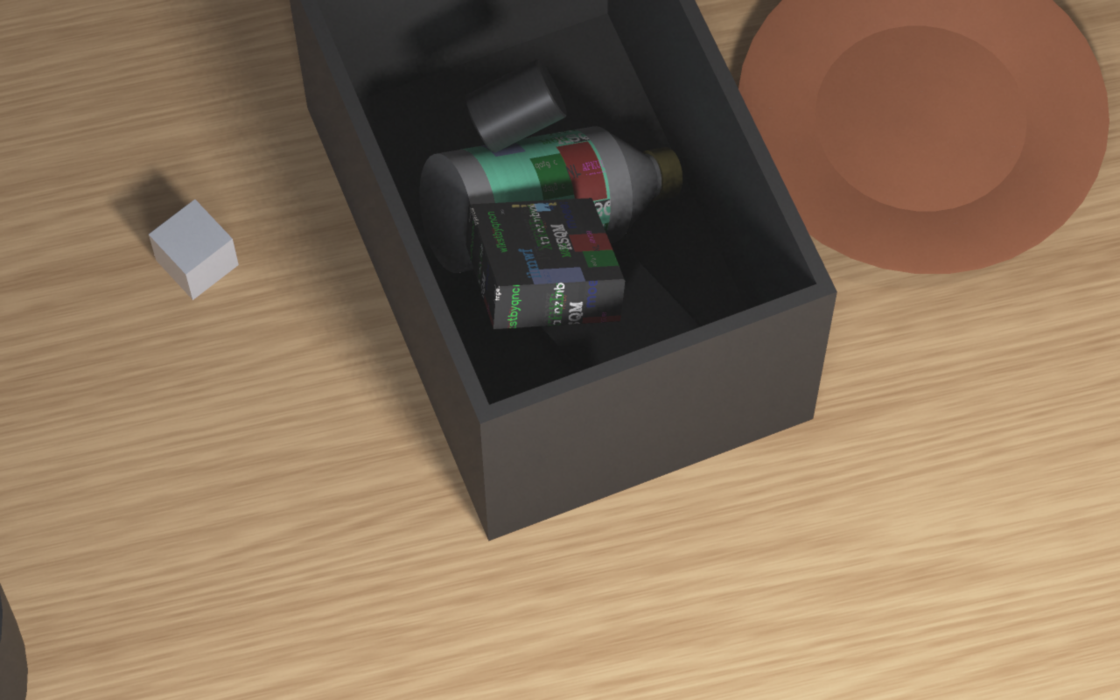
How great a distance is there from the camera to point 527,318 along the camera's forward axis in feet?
5.22

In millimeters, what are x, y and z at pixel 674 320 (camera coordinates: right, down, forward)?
(66, -17, 1723)

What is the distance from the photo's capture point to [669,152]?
5.684 feet

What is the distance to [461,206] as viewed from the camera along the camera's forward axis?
65.31 inches

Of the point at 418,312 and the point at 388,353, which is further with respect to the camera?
the point at 388,353

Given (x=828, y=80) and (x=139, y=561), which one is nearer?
(x=139, y=561)

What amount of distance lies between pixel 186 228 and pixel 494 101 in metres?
0.21

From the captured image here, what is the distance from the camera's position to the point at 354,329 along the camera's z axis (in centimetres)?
173.4

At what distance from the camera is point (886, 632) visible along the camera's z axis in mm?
1656

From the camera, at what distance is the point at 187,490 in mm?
1693

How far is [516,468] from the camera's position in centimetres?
159.8

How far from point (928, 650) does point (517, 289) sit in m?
0.31

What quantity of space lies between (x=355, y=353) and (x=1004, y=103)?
0.42m

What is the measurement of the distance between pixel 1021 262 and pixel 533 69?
321mm

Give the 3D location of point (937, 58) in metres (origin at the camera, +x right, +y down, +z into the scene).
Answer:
(0.228, -0.177, 1.802)

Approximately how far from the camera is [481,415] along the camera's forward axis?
1.53 metres

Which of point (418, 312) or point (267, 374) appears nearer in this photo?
point (418, 312)

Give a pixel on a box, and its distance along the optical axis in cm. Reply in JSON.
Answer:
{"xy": [544, 263], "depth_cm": 159.7}
